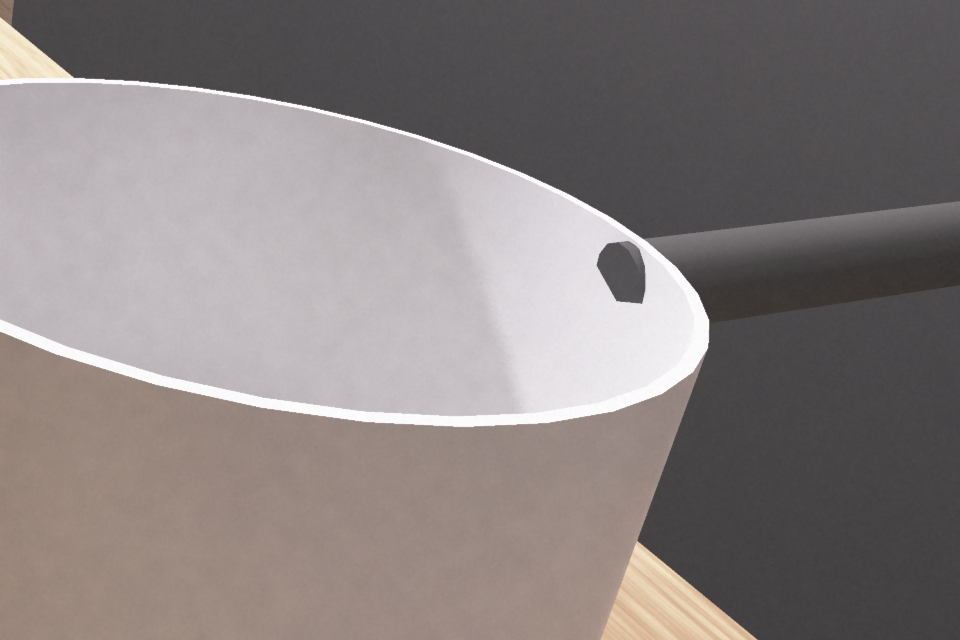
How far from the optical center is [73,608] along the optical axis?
7.80 inches

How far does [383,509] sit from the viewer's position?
0.194 meters

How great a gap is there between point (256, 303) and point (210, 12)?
36.23 inches

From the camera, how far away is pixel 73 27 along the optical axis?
1.457m

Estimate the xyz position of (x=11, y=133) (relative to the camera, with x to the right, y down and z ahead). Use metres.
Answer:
(-0.106, -0.042, 0.300)

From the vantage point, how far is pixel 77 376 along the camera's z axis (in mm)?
183

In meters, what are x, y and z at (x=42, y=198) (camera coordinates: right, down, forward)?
(-0.104, -0.029, 0.314)

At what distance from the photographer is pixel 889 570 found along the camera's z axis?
0.677 meters

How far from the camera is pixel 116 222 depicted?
1.084 ft

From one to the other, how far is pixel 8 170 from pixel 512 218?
0.392ft

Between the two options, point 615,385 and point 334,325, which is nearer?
point 615,385

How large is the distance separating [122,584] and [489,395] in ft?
0.516

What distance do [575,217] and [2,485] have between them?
16.1 centimetres

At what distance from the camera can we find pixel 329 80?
106.2 cm

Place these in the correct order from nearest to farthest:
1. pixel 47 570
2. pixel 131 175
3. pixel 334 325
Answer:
pixel 47 570 < pixel 131 175 < pixel 334 325

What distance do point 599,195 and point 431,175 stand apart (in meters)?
0.500

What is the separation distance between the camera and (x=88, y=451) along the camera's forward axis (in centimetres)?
18.7

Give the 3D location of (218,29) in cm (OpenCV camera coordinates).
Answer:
(-23.8, -26.4, 120.1)

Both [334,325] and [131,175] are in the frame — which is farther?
[334,325]

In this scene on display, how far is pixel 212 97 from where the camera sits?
0.329 meters

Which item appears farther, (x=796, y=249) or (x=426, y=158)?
(x=426, y=158)

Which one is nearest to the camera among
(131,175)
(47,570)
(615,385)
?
(47,570)

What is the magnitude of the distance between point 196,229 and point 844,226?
163 millimetres
